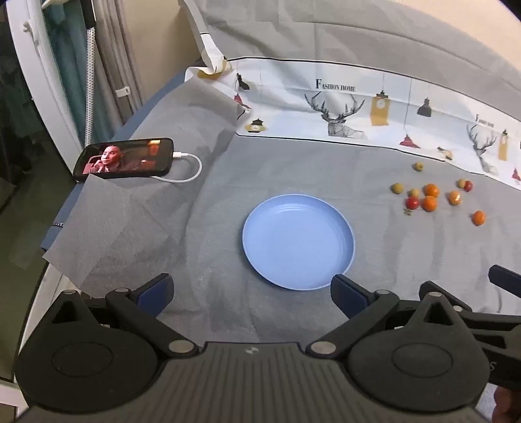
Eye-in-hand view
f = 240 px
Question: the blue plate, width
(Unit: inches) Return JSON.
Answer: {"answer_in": 7.8}

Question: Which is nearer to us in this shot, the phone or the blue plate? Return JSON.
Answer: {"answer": "phone"}

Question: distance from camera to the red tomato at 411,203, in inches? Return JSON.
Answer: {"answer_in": 18.4}

